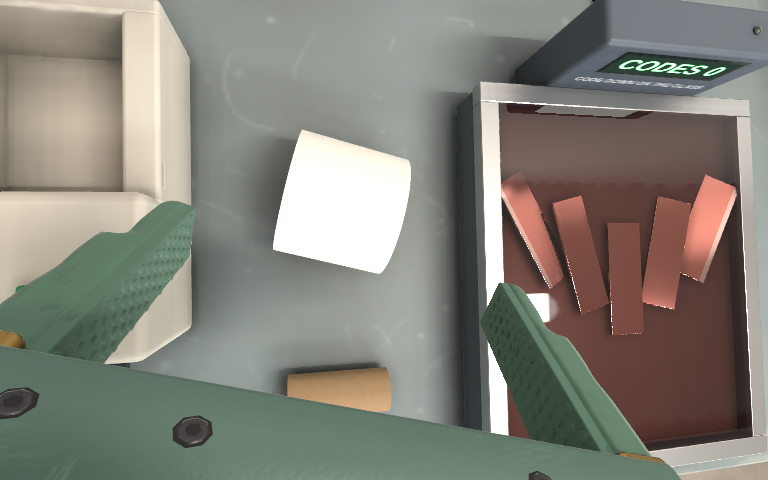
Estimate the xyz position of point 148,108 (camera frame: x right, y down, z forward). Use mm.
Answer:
(-135, -75, 237)

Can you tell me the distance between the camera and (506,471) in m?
0.06

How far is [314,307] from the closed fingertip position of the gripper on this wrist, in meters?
0.18

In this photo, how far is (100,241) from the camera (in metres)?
0.10

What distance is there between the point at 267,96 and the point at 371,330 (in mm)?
202

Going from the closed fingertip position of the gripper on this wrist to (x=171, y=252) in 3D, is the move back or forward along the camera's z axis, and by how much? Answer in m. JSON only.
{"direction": "back", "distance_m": 0.029}

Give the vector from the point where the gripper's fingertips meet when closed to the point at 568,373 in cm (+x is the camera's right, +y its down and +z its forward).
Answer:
(6.3, 2.6, -3.8)

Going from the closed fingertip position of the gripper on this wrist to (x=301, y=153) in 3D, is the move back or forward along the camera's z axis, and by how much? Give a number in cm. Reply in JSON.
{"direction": "forward", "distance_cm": 9.8}

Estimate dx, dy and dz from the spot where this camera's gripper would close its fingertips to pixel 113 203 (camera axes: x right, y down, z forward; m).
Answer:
(-0.124, -0.029, 0.057)

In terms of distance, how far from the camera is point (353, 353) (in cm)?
33.0

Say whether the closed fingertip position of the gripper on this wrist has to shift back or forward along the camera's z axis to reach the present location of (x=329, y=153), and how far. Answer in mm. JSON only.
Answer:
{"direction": "forward", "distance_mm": 105}

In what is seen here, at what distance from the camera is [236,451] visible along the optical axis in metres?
0.05

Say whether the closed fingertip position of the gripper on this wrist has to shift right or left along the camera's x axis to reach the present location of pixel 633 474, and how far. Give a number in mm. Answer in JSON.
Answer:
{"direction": "right", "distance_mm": 54}

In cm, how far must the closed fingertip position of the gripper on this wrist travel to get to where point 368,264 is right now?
12.3

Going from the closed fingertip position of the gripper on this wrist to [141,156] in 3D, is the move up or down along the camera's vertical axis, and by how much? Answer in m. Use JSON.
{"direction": "up", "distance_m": 0.058}

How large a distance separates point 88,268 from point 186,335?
23.5 cm

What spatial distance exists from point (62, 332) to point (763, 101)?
590 millimetres

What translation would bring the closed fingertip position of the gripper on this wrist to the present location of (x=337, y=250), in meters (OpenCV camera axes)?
(-0.017, -0.004, 0.113)

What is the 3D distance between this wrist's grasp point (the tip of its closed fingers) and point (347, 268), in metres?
0.18

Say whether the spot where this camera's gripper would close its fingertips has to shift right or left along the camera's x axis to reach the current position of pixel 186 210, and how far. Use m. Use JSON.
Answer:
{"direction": "left", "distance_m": 0.051}
